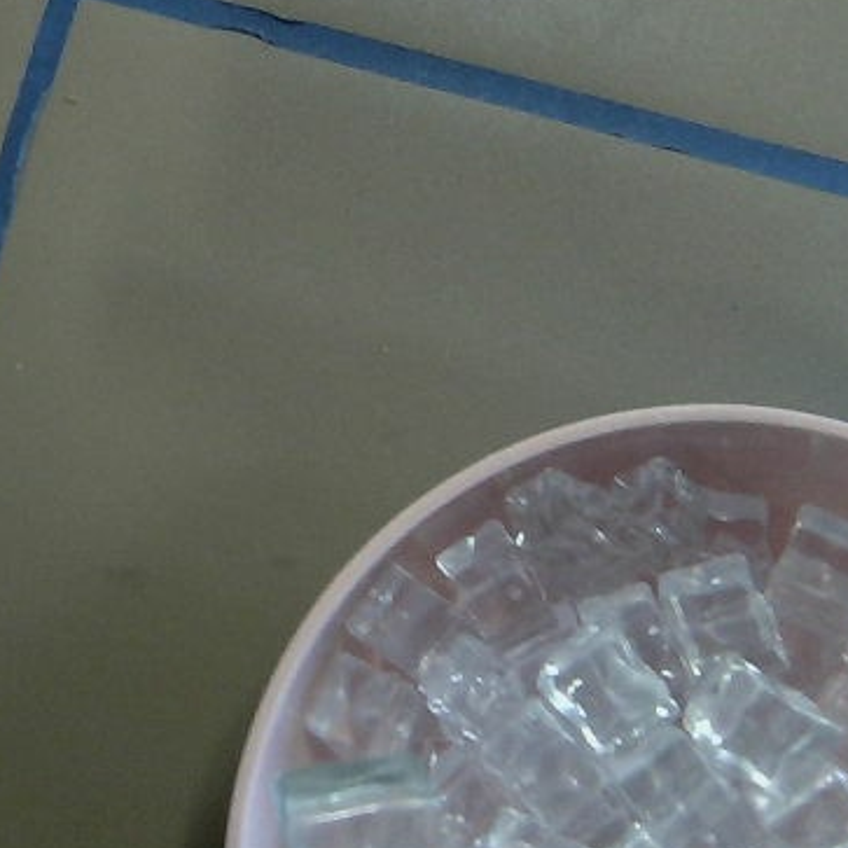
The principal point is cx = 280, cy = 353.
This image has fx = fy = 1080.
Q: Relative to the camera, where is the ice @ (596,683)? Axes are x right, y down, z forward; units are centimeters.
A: [7.6, 8.0, 26.1]
